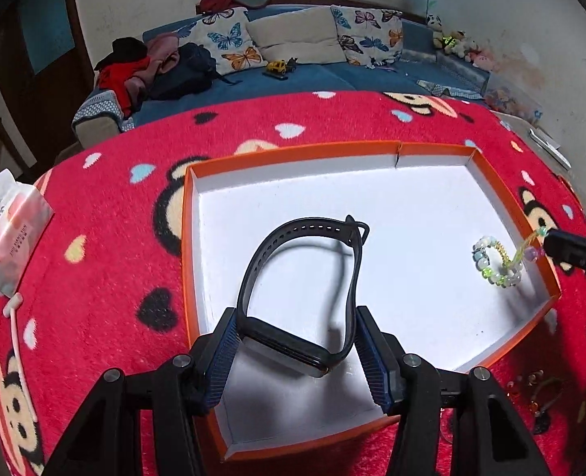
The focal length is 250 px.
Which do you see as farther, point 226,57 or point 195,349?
point 226,57

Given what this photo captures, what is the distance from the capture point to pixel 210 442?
8.4 centimetres

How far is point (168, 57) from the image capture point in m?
0.907

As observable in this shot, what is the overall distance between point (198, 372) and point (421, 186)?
9.10 inches

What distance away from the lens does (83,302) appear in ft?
0.473

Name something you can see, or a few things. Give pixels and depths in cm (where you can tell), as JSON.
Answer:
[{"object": "black watch", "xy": [290, 345], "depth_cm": 9.9}, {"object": "shallow orange tray", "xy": [498, 183], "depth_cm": 19.7}, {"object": "blue sofa", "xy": [315, 73], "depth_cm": 114.3}, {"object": "tissue pack", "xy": [5, 240]}, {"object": "bracelet", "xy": [494, 260]}]

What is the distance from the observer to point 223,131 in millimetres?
253

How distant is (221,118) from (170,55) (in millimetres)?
1161

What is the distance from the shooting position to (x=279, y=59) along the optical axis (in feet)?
3.940

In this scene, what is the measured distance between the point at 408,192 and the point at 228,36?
150.8 cm

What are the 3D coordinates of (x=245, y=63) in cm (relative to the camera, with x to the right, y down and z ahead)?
(-26.7, -99.0, 114.2)

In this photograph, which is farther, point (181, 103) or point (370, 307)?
point (181, 103)

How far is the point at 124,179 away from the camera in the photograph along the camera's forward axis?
0.216m

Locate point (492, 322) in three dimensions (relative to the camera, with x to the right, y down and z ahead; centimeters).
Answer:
(16.0, 6.7, 14.4)

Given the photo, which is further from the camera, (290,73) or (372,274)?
(290,73)

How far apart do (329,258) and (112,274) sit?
0.557ft

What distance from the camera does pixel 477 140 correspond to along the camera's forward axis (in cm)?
28.1

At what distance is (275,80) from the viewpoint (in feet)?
3.516
